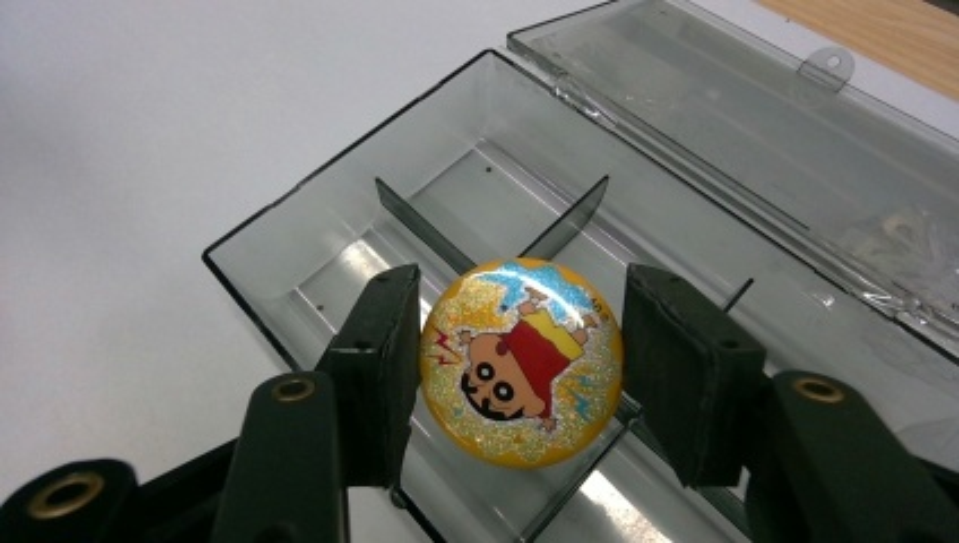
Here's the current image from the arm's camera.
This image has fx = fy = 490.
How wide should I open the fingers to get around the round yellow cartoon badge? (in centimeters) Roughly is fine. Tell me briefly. The width across the round yellow cartoon badge works out to 4 centimeters.
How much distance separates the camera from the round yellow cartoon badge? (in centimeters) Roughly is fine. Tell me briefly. The z-distance from the camera to the round yellow cartoon badge is 9 centimeters.
